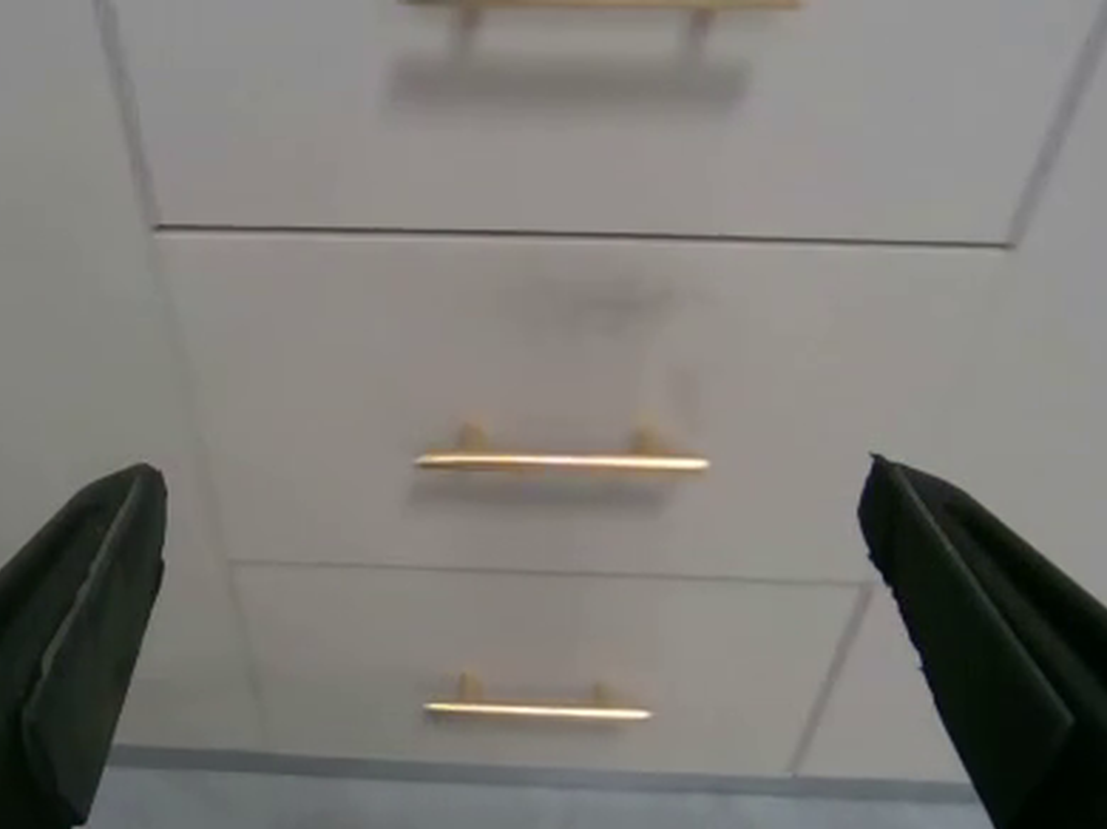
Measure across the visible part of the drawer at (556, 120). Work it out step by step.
True span ≈ 41.9 cm
Endpoints: (143, 120), (1051, 120)
Apparent span = 1051 − 143 = 908 px
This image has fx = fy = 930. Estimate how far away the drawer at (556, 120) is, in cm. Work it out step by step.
Distance = focal length × true span ÷ apparent span = 930 × 41.9 ÷ 908 = 42.9 cm
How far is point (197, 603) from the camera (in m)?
0.673
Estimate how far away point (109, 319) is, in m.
0.502
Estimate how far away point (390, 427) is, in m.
0.559
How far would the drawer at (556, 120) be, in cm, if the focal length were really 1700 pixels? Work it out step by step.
Distance = focal length × true span ÷ apparent span = 1700 × 41.9 ÷ 908 = 78.4 cm
